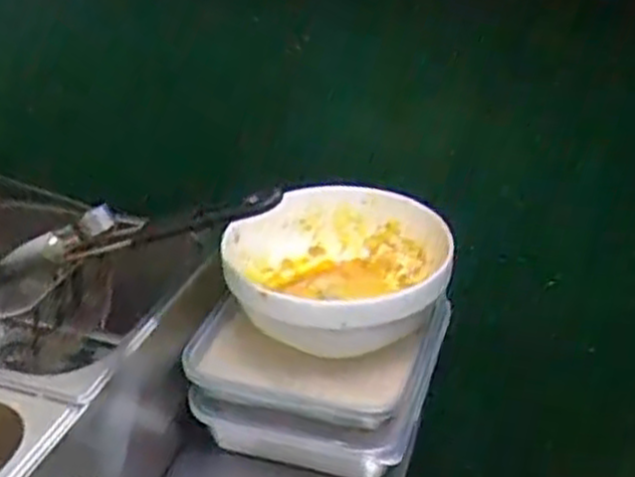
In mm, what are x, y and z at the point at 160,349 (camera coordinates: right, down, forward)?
(-141, 100, 708)

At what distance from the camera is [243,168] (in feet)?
2.920

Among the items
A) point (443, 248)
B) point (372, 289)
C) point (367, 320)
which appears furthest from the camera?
point (372, 289)

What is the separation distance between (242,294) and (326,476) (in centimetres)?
18.9

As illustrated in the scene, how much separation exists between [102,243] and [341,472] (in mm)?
286

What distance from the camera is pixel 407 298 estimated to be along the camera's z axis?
2.090ft

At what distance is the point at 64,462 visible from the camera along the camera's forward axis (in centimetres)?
71.3

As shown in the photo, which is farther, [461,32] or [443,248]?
[443,248]

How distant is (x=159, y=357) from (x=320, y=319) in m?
0.171

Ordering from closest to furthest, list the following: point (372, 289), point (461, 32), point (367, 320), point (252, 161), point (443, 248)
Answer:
point (461, 32), point (367, 320), point (443, 248), point (372, 289), point (252, 161)

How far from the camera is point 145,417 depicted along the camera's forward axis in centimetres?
73.0

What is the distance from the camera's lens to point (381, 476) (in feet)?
2.218

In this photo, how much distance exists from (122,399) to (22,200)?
0.824ft

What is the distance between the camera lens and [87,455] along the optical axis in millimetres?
721

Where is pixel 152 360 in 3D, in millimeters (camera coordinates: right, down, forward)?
(-149, 110, 711)

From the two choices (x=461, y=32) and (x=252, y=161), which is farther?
(x=252, y=161)

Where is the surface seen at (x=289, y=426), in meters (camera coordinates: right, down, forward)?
(-0.024, 0.162, 0.678)

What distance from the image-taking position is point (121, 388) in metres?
0.714

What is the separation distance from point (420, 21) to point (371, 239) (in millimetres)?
259

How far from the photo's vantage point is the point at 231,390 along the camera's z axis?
67.7 cm

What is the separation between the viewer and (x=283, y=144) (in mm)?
844

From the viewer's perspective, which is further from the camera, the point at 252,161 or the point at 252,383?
the point at 252,161

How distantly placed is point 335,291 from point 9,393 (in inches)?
12.83
